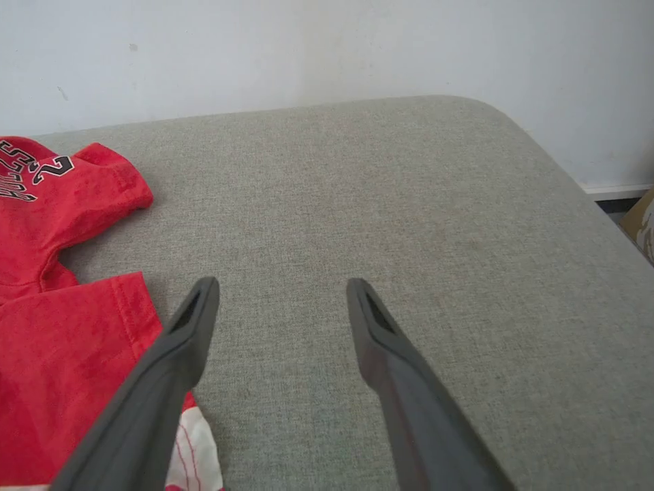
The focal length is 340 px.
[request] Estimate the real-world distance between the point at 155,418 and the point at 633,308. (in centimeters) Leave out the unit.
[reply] 28.2
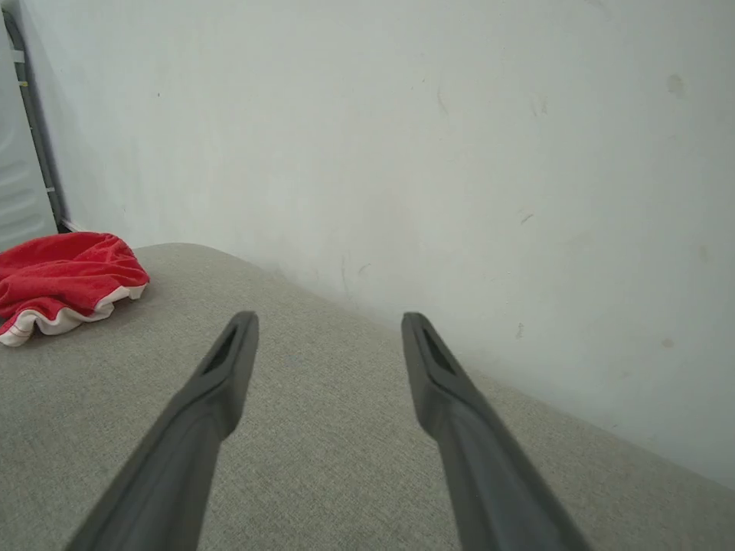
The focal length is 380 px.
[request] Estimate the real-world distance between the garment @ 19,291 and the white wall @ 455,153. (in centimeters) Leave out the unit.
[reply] 45.8
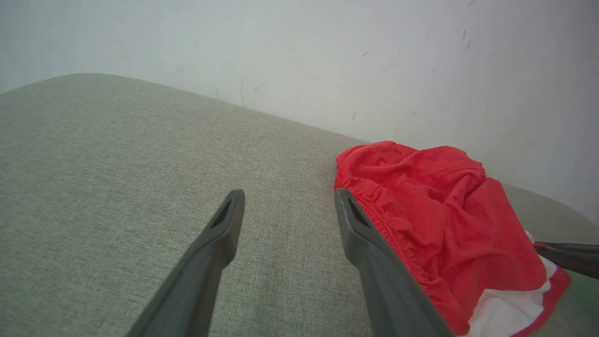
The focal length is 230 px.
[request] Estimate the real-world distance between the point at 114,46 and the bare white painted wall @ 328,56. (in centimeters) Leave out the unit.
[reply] 48.8
